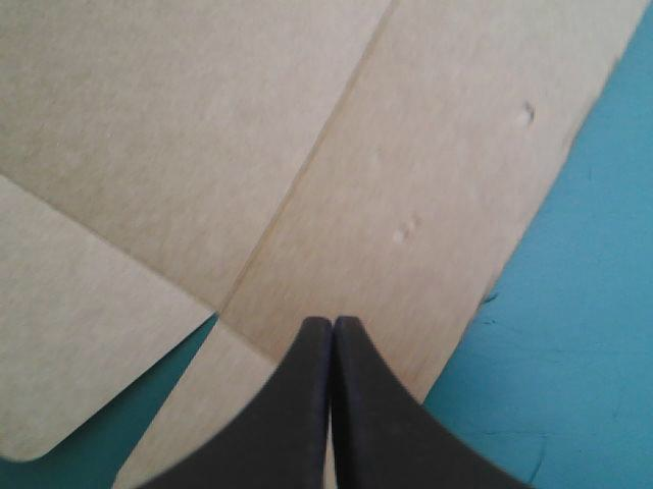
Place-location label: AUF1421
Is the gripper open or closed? Closed, or nearly so
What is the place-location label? The place-location label is AUF1421.
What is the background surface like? A plain blue surface
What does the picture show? A dark two-fingered gripper is over a creased piece of brown cardboard with a slit between its flaps, lying on a blue surface.
Is the spot at pixel 371,41 less than 600mm away from where the picture was taken? yep
